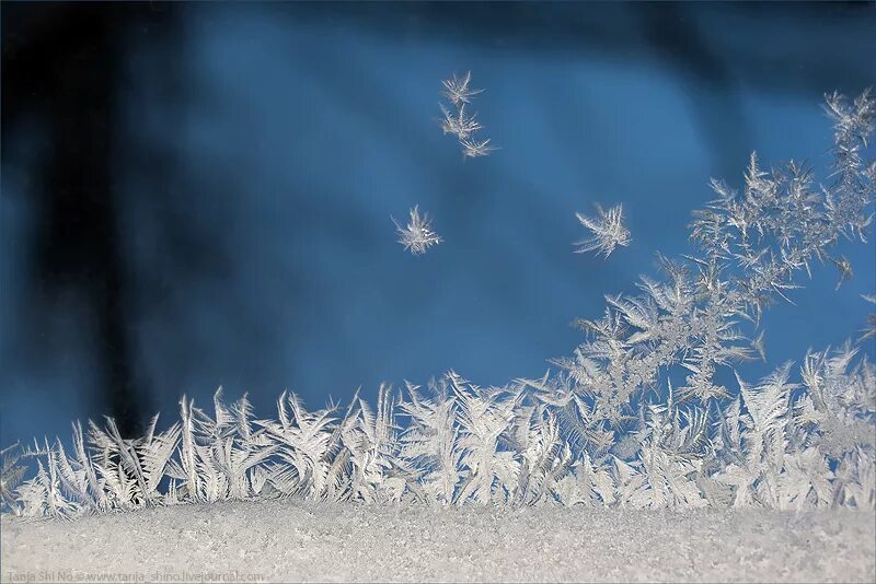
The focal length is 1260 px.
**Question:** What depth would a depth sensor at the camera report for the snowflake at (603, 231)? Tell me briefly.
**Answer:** That's 6.7 inches.

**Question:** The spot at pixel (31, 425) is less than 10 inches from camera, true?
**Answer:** yes

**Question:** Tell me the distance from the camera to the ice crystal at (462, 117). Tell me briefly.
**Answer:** Close to 6.7 inches.

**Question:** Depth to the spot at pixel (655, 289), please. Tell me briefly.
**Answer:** The camera is 6.6 inches from the spot at pixel (655, 289).

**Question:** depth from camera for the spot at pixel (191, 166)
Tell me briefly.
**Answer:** I'd say 6.8 inches.

